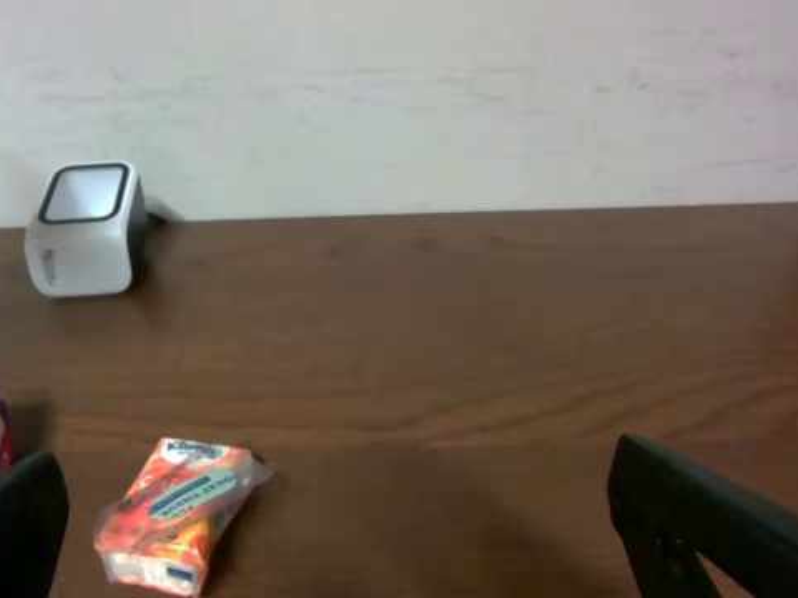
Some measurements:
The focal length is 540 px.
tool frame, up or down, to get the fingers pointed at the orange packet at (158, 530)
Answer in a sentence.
To aim directly at the orange packet at (158, 530), the end effector must shift, in its own frame, down.
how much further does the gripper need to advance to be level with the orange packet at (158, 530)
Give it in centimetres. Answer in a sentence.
The approach depth from the fingertips to the orange packet at (158, 530) is about 9.8 centimetres.
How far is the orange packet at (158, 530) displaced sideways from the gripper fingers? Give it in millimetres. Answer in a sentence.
The left-right offset of the orange packet at (158, 530) with respect to the end effector is 73 millimetres left.
